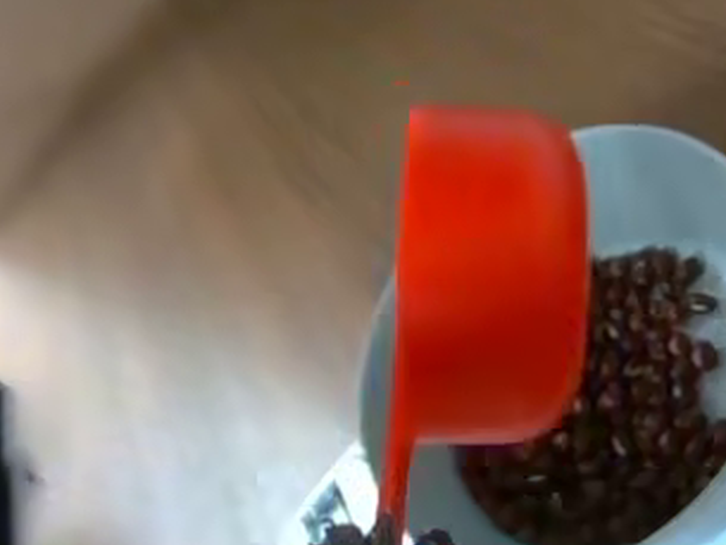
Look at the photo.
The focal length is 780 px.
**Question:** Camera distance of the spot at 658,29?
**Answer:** The spot at 658,29 sits about 33.0 cm away.

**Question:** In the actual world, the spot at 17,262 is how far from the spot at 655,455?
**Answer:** Somewhere around 72.8 cm.

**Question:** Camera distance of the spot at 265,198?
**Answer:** The spot at 265,198 sits about 49.9 cm away.

